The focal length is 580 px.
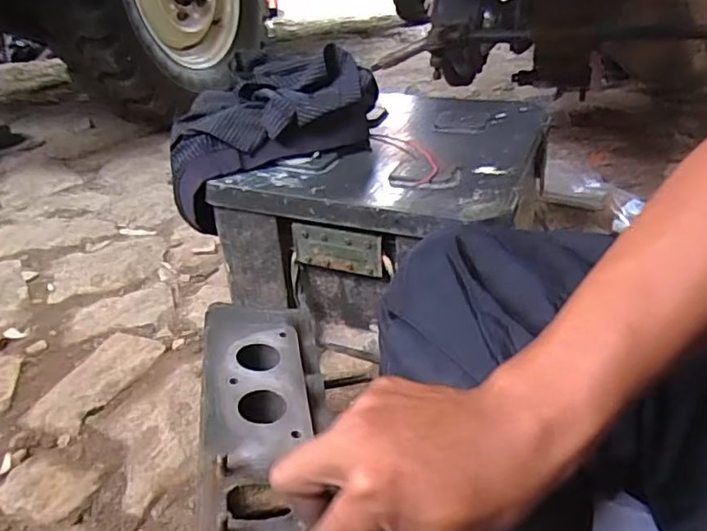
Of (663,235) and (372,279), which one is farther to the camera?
(372,279)

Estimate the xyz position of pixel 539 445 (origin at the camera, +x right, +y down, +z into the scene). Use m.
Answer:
(0.088, 0.085, 0.279)

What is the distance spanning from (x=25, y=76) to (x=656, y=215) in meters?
2.78

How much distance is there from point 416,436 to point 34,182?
1359 millimetres

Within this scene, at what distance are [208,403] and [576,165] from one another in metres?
1.04

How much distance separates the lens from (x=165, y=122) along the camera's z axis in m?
1.65

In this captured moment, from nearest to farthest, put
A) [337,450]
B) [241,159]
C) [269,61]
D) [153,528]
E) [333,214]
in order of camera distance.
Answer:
[337,450], [153,528], [333,214], [241,159], [269,61]

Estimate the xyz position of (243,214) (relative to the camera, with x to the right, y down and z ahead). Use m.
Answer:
(-0.132, -0.061, 0.697)

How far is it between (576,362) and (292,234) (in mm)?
446

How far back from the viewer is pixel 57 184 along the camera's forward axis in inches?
52.19

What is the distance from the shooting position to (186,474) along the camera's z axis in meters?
0.60

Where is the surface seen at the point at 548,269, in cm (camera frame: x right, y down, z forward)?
(15.5, 0.3, 46.6)

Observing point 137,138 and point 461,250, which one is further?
point 137,138

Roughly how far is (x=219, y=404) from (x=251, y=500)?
0.252ft

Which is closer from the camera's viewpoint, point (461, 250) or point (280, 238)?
point (461, 250)

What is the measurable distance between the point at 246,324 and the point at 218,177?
258 millimetres

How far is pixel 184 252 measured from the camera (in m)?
1.05

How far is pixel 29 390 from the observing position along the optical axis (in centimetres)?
73.6

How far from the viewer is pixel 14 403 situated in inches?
28.08

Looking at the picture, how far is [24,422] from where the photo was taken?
2.242 feet

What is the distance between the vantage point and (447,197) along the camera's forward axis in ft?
2.05

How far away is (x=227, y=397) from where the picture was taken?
1.401ft

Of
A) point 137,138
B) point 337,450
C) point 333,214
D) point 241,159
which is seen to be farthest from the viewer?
point 137,138
